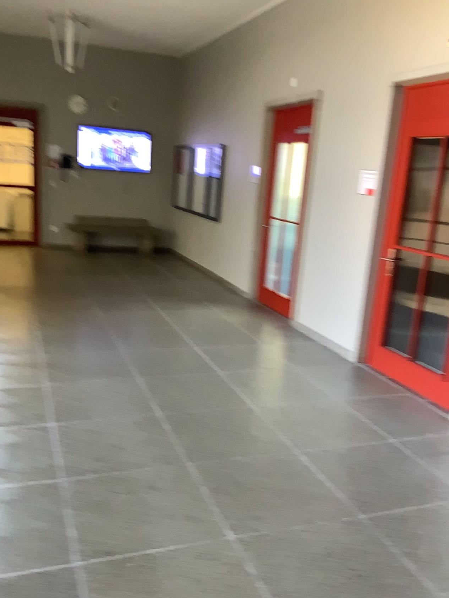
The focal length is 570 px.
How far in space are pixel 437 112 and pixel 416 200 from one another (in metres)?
0.65

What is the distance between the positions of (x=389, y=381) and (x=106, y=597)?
312 cm

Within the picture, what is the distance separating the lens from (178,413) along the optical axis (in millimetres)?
3785

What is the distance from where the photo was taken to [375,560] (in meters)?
2.49

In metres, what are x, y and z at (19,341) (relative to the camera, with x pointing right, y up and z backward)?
(-1.75, -0.37, -4.81)

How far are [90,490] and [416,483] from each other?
5.80 ft

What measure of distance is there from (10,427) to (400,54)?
3.91 m

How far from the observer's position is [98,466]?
3034mm

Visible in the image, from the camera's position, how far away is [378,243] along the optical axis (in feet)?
15.8

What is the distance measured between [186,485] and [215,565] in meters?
0.60

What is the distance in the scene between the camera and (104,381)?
4193mm

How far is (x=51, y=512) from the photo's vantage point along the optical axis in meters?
2.61

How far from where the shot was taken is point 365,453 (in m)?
3.45

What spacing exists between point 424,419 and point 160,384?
1914mm

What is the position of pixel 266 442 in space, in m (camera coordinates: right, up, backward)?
(0.26, -0.88, -3.48)

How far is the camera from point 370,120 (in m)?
4.87

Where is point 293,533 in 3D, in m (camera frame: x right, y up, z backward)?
(0.32, -1.09, -2.62)

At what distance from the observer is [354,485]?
3081 mm
